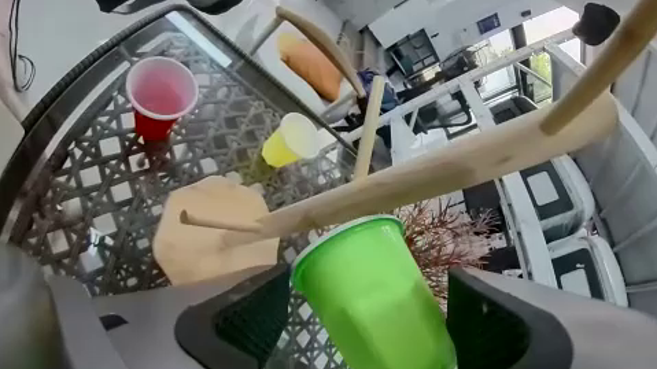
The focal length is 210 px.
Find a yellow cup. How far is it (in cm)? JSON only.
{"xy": [294, 139], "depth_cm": 28.5}
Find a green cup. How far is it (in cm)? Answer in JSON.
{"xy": [361, 280], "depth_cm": 8.0}
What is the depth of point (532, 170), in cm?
62.8
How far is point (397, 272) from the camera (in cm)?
9.0
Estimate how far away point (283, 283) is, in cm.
7.9
